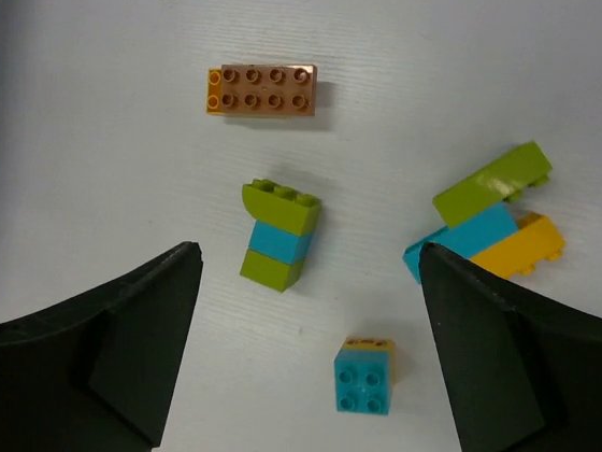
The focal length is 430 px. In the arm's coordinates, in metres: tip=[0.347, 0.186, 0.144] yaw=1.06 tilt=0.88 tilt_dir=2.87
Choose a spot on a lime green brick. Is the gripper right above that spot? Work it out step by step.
Lime green brick: pixel (262, 269)
Going straight down, the gripper lands at: (370, 219)
Offset right in the image ~ -0.064 m
Offset up in the image ~ -0.030 m
Image right, in the arm's axes = (cos(yaw), sin(yaw)) = (cos(1.06), sin(1.06)) = (0.489, 0.872)
Image up, in the arm's axes = (-sin(yaw), cos(yaw)) = (-0.872, 0.489)
Move = offset right * image right + offset up * image up = -0.064 * (0.489, 0.872) + (-0.030) * (-0.872, 0.489) = (-0.005, -0.070) m
Target = tip + move = (0.347, 0.186) + (-0.005, -0.070) = (0.342, 0.116) m
Distance to move = sqrt((-0.005)**2 + (-0.070)**2) = 0.070 m
Lined up (within 0.02 m)? 0.070 >= 0.02, so no
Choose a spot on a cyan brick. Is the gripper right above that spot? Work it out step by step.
Cyan brick: pixel (270, 241)
Going straight down, the gripper lands at: (370, 219)
Offset right in the image ~ -0.059 m
Offset up in the image ~ -0.013 m
Image right, in the arm's axes = (cos(yaw), sin(yaw)) = (cos(1.06), sin(1.06)) = (0.489, 0.872)
Image up, in the arm's axes = (-sin(yaw), cos(yaw)) = (-0.872, 0.489)
Move = offset right * image right + offset up * image up = -0.059 * (0.489, 0.872) + (-0.013) * (-0.872, 0.489) = (-0.018, -0.058) m
Target = tip + move = (0.347, 0.186) + (-0.018, -0.058) = (0.329, 0.128) m
Distance to move = sqrt((-0.018)**2 + (-0.058)**2) = 0.061 m
Lined up (within 0.02 m)? 0.061 >= 0.02, so no
